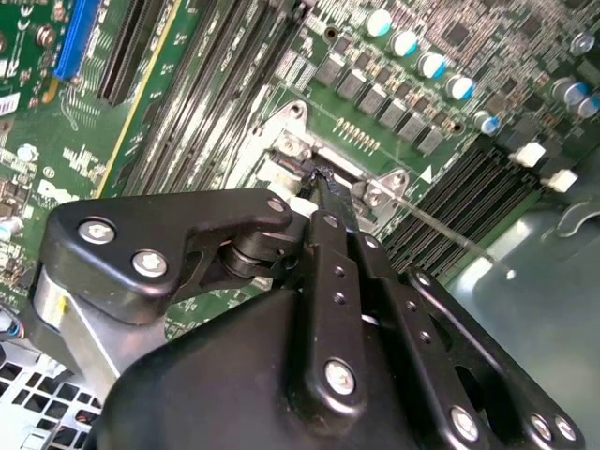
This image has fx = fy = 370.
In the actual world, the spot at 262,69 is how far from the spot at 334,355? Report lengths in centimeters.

about 11.9 centimetres

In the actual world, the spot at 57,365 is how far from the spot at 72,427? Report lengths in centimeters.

about 4.6 centimetres

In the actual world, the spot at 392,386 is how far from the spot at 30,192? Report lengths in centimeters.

about 18.9 centimetres

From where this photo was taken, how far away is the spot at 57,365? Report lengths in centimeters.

about 26.7 centimetres

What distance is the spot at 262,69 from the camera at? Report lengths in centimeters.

about 14.8 centimetres

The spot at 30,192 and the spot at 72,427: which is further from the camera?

the spot at 72,427

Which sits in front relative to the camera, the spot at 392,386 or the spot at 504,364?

the spot at 392,386

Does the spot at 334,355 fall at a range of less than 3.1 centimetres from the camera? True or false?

false

